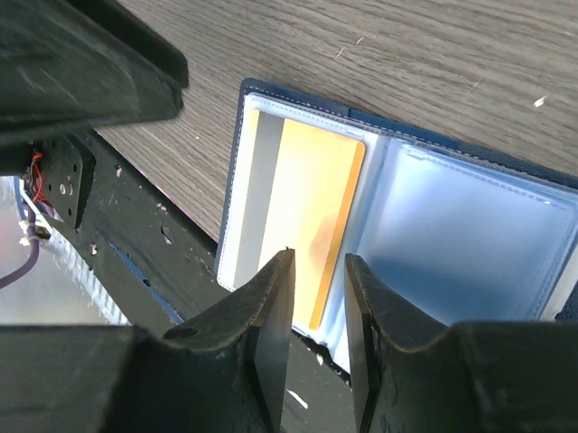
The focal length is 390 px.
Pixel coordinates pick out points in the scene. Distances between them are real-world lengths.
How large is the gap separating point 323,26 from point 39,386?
16.0 centimetres

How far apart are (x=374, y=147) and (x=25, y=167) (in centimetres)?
32.9

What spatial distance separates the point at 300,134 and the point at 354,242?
0.047 meters

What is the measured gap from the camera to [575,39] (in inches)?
4.09

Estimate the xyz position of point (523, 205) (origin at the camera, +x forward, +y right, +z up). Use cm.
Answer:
(10.8, 6.8, 0.3)

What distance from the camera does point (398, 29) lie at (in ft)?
0.453

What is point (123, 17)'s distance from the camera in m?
0.133

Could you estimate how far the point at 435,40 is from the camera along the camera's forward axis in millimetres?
130

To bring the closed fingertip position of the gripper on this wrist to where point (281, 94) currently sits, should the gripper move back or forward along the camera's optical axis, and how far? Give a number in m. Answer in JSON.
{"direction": "forward", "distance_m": 0.027}

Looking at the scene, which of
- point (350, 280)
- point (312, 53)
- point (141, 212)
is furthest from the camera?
point (141, 212)

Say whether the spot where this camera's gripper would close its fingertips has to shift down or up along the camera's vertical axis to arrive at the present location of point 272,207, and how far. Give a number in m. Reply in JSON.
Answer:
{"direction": "up", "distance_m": 0.022}

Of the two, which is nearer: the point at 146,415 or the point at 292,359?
the point at 146,415

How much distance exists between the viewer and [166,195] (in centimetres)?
25.2

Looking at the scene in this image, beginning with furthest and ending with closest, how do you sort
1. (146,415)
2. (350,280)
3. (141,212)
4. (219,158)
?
(141,212) → (219,158) → (350,280) → (146,415)

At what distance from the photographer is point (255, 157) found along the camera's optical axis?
0.561 feet

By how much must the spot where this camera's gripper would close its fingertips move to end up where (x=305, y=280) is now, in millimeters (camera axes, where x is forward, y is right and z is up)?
(17, -3, -10)

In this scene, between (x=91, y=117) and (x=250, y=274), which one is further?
(x=250, y=274)

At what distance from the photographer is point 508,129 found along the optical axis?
118 millimetres

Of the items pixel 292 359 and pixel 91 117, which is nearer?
pixel 91 117

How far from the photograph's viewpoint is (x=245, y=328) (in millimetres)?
77

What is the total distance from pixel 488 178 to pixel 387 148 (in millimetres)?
36

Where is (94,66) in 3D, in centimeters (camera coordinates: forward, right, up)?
(11.9, -5.7, 4.4)

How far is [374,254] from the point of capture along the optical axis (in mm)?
143

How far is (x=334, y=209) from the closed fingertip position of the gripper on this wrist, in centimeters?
2.1

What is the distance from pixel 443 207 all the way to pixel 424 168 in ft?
0.049

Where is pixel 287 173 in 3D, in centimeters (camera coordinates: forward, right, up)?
(16.2, 0.0, 1.8)

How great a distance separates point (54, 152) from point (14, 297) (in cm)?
24.3
